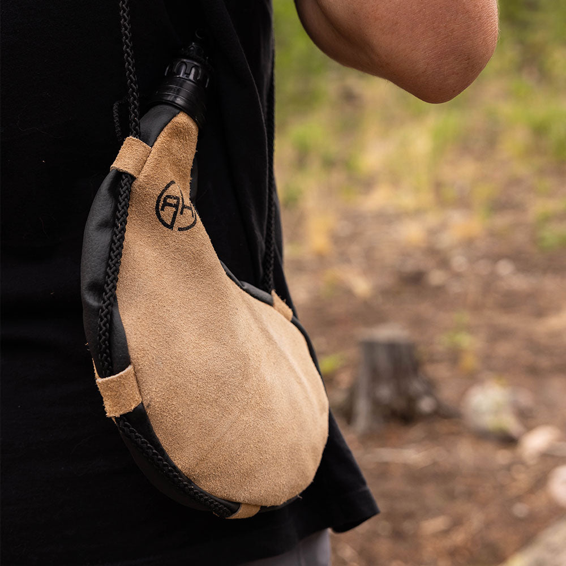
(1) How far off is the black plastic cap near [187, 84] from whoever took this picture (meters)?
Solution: Depth: 0.585 m.
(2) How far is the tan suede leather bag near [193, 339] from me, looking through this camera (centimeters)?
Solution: The camera is 56.5 cm from the tan suede leather bag near [193, 339].
